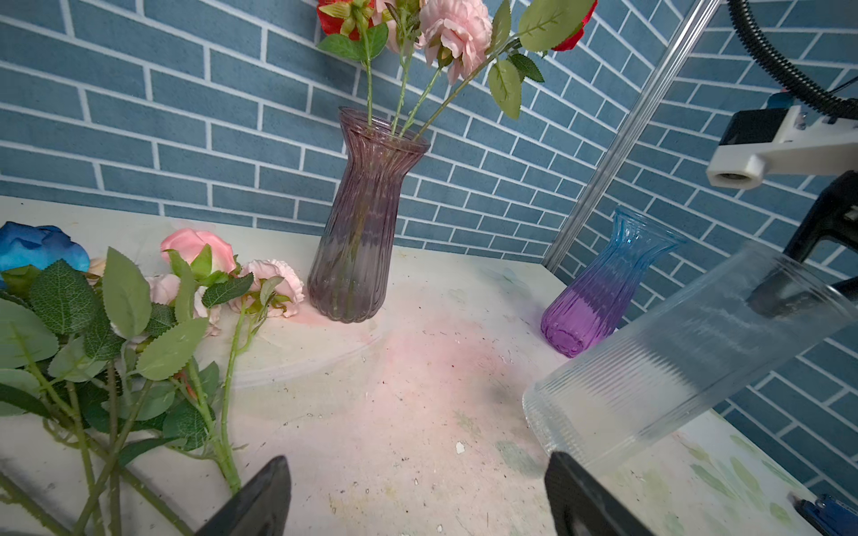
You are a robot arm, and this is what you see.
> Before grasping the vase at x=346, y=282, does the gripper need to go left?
Yes
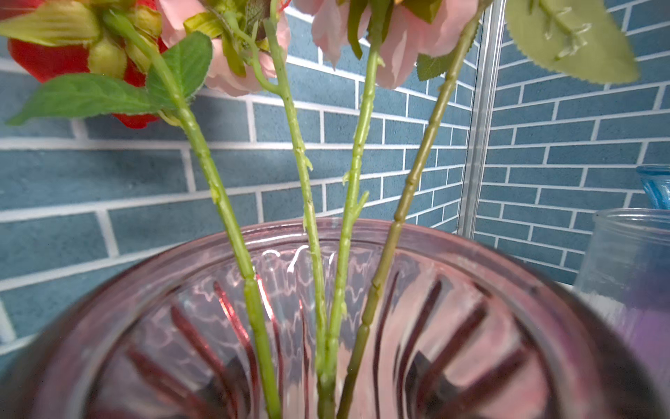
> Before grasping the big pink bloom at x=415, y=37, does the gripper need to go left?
No
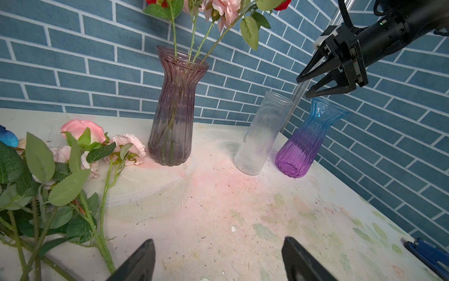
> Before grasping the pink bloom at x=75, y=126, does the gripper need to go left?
Yes
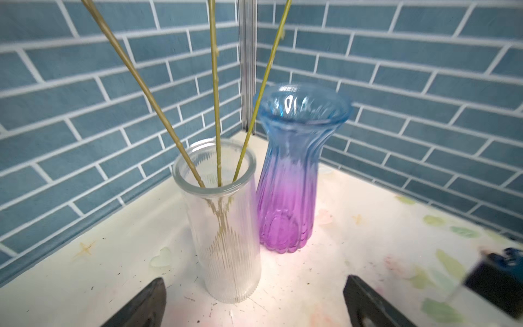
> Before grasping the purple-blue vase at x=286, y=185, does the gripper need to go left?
No
